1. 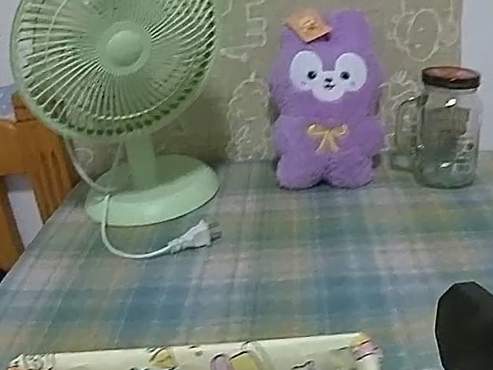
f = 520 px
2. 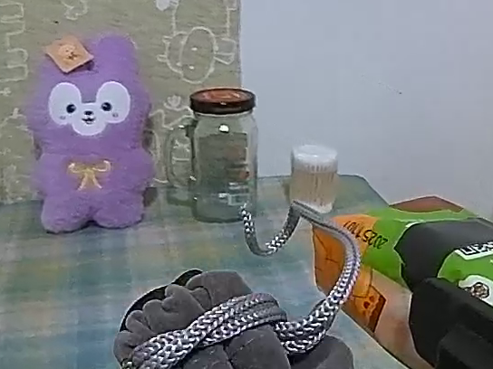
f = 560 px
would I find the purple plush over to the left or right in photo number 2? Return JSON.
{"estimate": "left"}
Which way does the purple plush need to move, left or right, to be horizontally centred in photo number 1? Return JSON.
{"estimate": "left"}
